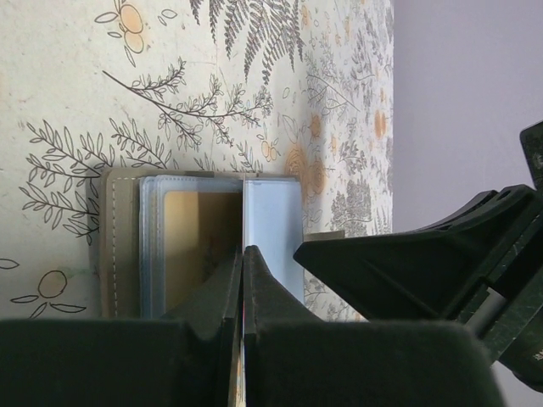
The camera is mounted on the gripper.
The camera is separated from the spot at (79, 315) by 10.8 cm.
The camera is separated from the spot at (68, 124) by 10.5 cm.
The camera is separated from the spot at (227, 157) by 18.1 cm.
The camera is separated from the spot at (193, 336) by 3.9 cm.
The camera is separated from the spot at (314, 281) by 28.3 cm.
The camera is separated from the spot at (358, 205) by 40.2 cm.
